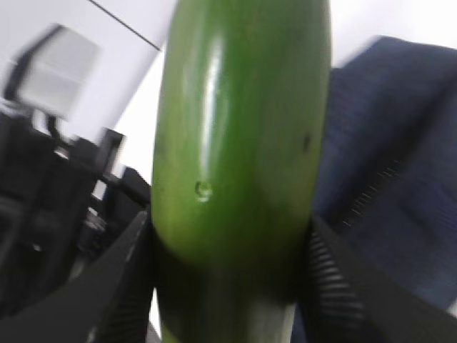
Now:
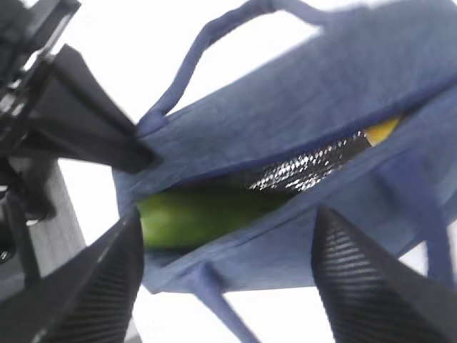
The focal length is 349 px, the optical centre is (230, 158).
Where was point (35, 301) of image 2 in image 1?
on the gripper
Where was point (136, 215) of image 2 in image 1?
on the gripper
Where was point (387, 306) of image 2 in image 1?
on the gripper
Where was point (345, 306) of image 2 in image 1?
on the gripper
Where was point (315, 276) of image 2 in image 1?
on the gripper
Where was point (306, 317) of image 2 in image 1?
out of view
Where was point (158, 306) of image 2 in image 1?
out of view
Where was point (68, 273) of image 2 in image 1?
on the gripper
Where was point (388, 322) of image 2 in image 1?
on the gripper
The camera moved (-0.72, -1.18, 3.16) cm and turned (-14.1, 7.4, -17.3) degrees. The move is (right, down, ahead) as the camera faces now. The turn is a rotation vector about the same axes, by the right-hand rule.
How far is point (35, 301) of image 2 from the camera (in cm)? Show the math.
Match in image 1: it moves with the camera, so can't triangulate
Depth: about 7.0 cm
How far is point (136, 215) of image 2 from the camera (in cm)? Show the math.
Match in image 1: it moves with the camera, so can't triangulate
Depth: about 11.2 cm
